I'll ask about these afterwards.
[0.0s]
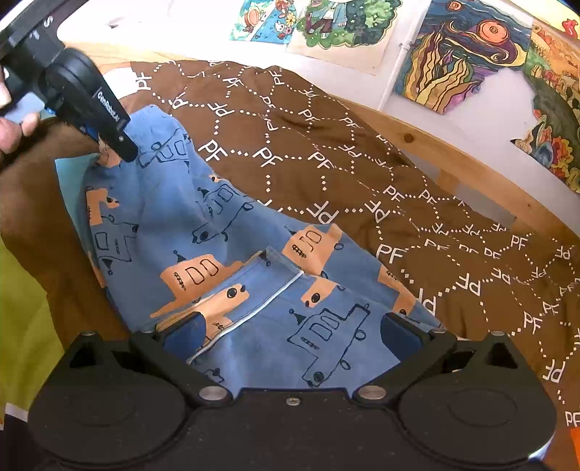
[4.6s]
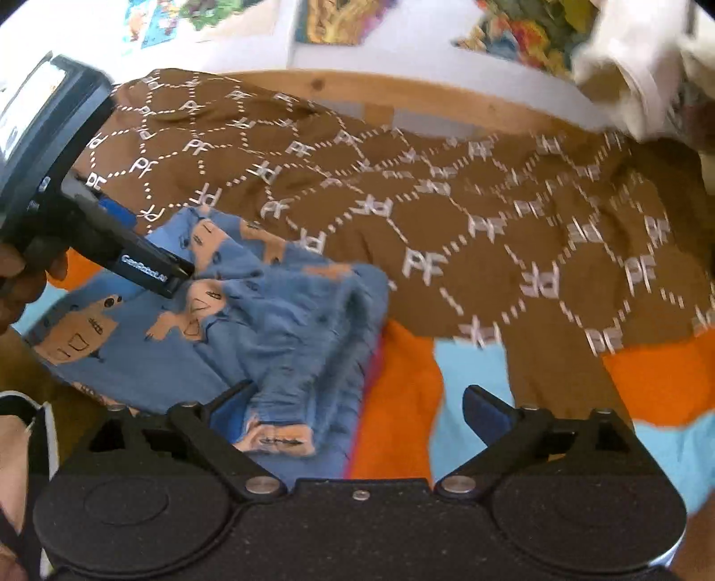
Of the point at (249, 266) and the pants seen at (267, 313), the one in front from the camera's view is the pants seen at (267, 313).
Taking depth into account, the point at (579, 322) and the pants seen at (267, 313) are 21.9 centimetres apart.
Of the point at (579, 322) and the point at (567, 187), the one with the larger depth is the point at (567, 187).
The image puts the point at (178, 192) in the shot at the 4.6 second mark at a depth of 31.9 centimetres.
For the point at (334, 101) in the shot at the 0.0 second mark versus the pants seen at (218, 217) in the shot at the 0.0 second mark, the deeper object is the point at (334, 101) in the shot at the 0.0 second mark.
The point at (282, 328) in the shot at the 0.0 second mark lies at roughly 18.2 centimetres from the camera.
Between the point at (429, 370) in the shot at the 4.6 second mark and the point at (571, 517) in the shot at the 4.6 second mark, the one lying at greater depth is the point at (429, 370) in the shot at the 4.6 second mark.
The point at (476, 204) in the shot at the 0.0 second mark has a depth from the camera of 44.1 centimetres.
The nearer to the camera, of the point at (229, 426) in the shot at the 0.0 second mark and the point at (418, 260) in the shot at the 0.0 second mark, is the point at (229, 426) in the shot at the 0.0 second mark.
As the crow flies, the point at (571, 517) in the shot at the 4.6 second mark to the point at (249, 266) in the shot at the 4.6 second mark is 22.3 centimetres.
